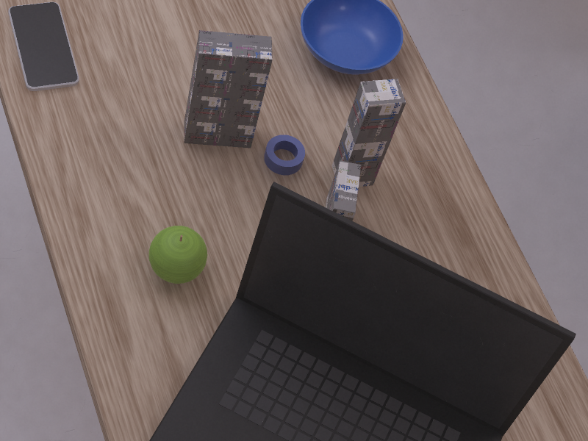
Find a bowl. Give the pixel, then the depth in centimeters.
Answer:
(351, 34), 177.6 centimeters

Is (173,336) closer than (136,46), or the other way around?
(173,336)

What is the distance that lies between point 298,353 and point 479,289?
0.267 metres

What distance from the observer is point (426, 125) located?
67.53 inches

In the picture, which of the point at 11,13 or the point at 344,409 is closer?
the point at 344,409

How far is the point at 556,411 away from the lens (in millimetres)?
1509

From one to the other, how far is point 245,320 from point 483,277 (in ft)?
1.059

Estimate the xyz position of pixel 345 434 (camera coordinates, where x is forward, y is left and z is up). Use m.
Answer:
(1.430, -0.059, -0.245)

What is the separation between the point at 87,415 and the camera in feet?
7.240

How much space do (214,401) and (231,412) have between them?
0.023 m

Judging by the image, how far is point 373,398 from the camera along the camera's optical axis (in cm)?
146.1

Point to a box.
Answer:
(227, 88)

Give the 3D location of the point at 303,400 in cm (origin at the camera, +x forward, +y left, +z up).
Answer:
(144.4, -1.2, -20.9)

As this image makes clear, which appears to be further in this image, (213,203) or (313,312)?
(213,203)

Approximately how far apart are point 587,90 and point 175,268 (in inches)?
64.22

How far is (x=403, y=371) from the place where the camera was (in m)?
1.462

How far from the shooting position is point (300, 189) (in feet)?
5.314

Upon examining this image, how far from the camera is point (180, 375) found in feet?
4.751

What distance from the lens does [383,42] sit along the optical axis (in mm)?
1764
